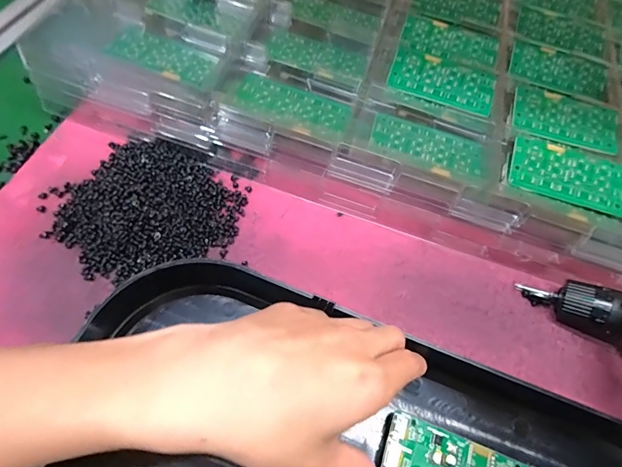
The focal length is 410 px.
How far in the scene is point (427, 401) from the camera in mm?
284

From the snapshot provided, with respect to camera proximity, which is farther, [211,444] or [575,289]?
[575,289]

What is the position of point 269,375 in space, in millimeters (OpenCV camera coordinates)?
(-18, 60, 175)

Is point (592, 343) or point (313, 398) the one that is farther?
point (592, 343)

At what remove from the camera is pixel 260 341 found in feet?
0.616

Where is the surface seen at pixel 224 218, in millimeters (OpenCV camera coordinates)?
(-69, -12, 331)

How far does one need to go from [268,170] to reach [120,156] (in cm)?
12.1

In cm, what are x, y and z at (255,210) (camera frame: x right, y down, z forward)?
(-4.6, -1.9, 34.3)

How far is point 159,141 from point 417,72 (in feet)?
0.779

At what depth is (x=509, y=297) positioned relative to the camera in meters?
0.338

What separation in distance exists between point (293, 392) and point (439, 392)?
15.5 centimetres

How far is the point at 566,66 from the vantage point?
1.333ft

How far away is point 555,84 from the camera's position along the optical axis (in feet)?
1.315

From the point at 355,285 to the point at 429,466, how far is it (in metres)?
0.130

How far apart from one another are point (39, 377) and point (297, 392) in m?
0.112

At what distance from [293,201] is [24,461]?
241 mm

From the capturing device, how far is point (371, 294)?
1.052ft

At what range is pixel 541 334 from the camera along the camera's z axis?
1.065ft

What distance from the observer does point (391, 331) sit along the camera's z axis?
0.801 ft

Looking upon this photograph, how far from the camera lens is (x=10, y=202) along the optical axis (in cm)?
31.2

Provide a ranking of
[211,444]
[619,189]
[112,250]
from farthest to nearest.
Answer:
[619,189] → [112,250] → [211,444]

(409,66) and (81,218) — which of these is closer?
(81,218)

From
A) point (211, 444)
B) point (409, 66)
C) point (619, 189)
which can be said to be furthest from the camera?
point (409, 66)
